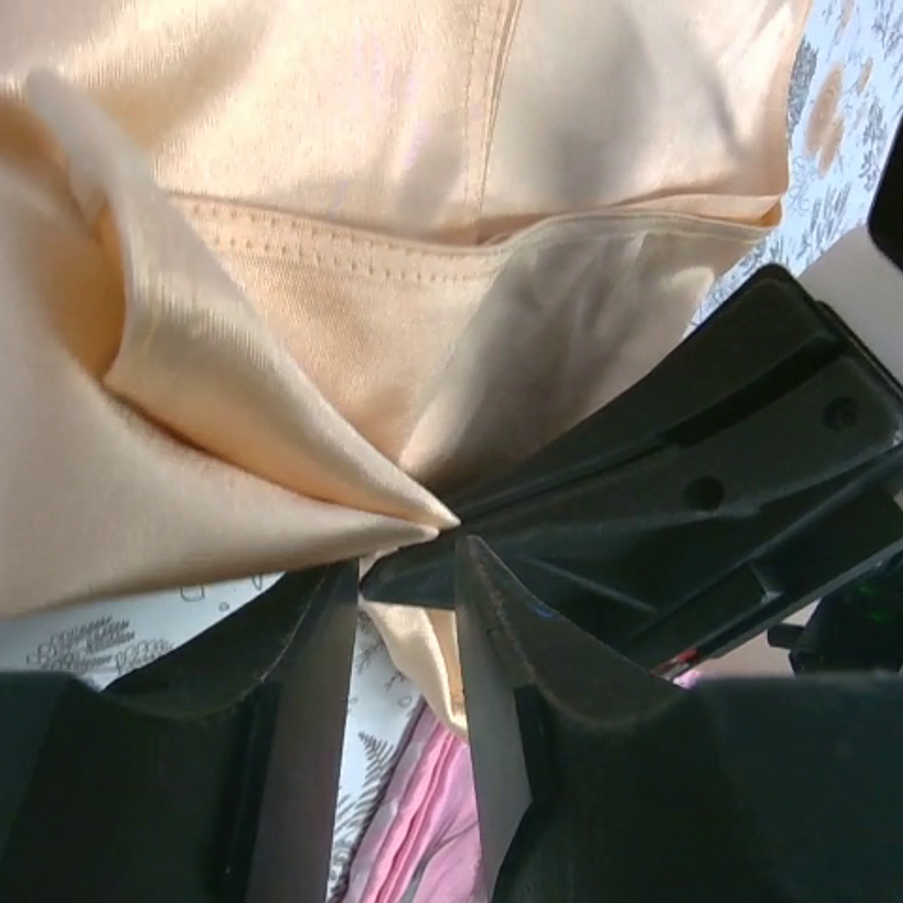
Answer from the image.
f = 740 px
Horizontal alignment with the gathered napkin located at <264, 273> requires moving which way, left or right? Answer in JSON.
=> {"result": "left"}
What's the camera depth reading for the gathered napkin located at <264, 273> (centimetres)? Answer in JSON.
=> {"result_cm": 13.2}
